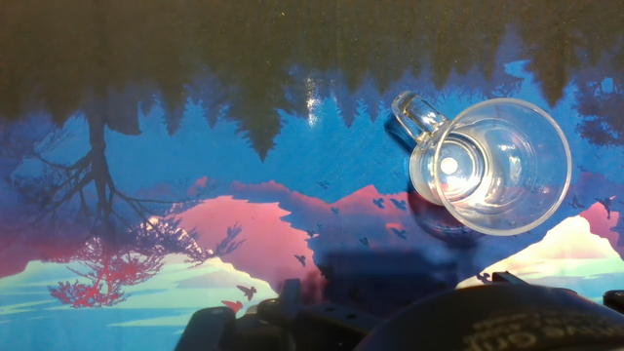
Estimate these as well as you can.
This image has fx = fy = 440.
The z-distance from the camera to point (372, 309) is 42 cm.
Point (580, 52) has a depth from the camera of 42 cm.
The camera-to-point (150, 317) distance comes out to 42 cm.
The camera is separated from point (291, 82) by 42 cm.
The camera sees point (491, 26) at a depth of 42 cm.
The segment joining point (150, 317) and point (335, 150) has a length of 24 cm.
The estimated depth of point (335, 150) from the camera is 42 cm.
